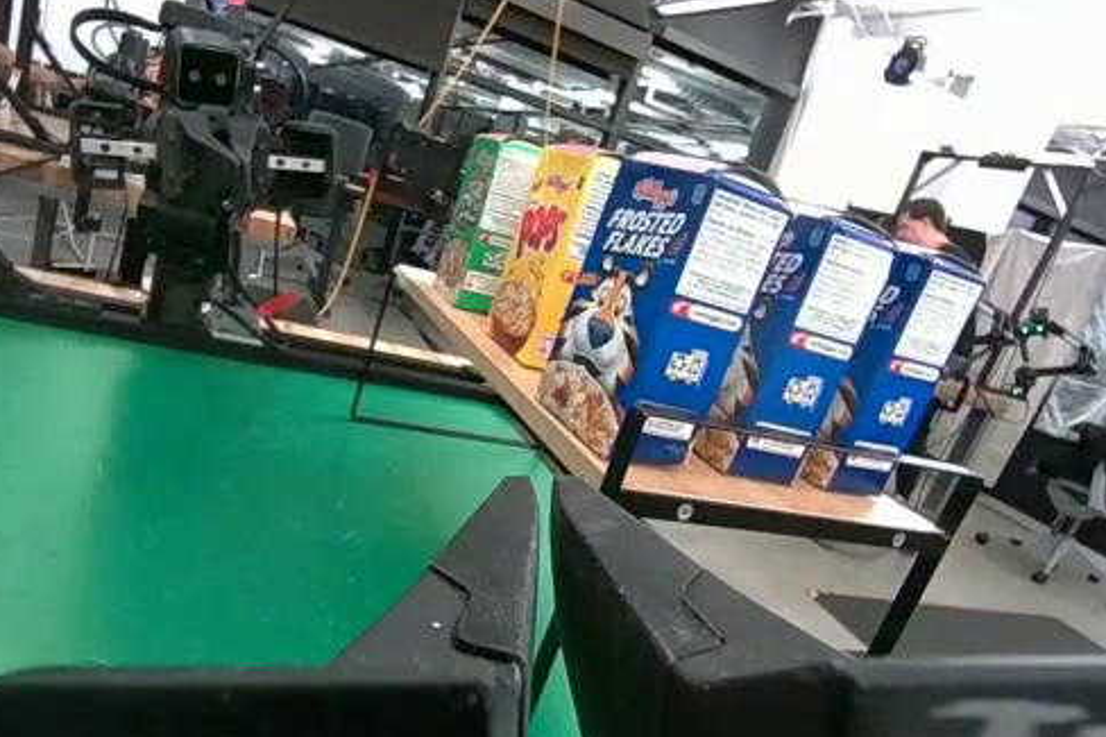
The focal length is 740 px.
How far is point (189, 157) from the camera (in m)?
0.501
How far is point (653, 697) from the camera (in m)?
0.061
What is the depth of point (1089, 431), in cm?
356.1
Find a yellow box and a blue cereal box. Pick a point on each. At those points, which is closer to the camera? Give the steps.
Yellow box: at (560, 216), depth ≈ 40.3 cm
Blue cereal box: at (826, 277), depth ≈ 32.3 cm
Depths: 32.3 < 40.3
Answer: blue cereal box
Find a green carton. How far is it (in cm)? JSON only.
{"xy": [499, 168], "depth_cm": 49.3}
